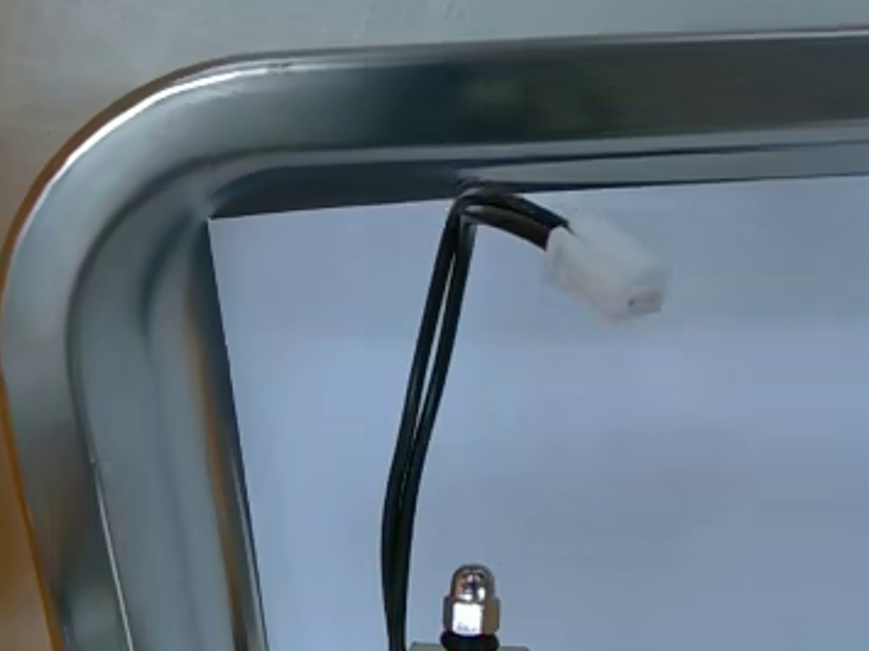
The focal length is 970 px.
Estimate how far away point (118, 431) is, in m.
0.13
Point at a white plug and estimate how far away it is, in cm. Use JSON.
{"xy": [605, 265], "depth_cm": 15.0}
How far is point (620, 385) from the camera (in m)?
0.16
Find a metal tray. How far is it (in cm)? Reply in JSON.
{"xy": [106, 314], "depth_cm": 12.6}
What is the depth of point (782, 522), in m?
0.17
